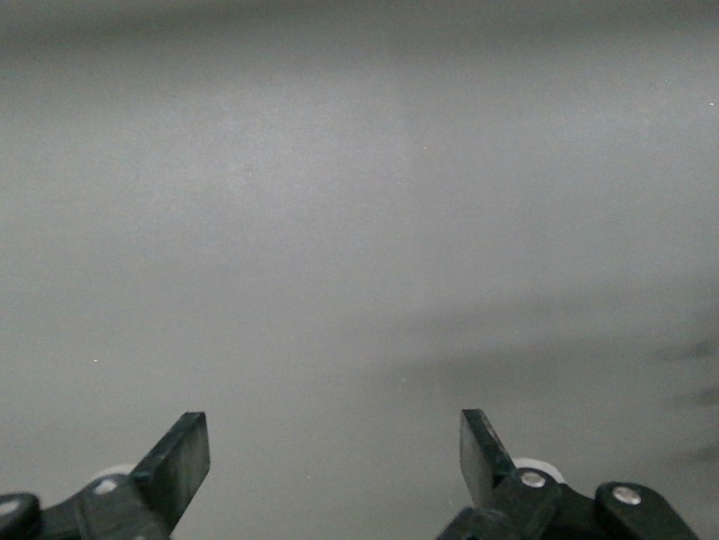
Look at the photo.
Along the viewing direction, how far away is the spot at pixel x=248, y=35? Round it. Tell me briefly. The camera sees the spot at pixel x=248, y=35 at a depth of 0.51 meters.
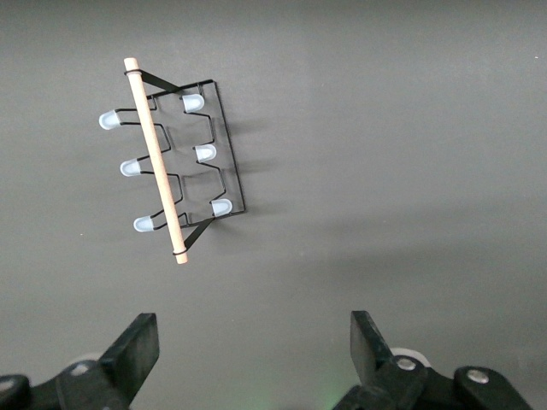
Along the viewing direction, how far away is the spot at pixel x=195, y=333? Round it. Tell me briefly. The camera sees the spot at pixel x=195, y=333 at a depth of 0.63 meters.
